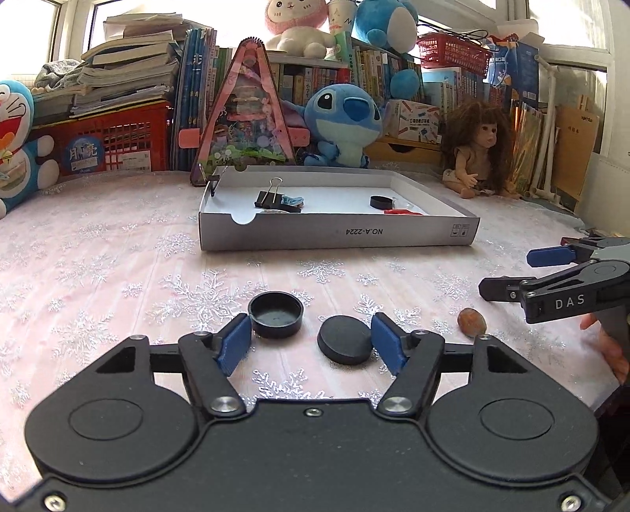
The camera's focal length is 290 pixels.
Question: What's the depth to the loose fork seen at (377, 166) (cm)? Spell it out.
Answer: not in the image

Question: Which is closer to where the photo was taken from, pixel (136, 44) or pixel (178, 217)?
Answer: pixel (178, 217)

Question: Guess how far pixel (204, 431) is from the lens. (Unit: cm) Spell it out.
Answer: five centimetres

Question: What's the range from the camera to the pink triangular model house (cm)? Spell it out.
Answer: forty-four centimetres

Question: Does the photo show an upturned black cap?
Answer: yep

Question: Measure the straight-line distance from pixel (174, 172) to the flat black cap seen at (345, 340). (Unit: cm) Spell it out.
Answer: forty-seven centimetres

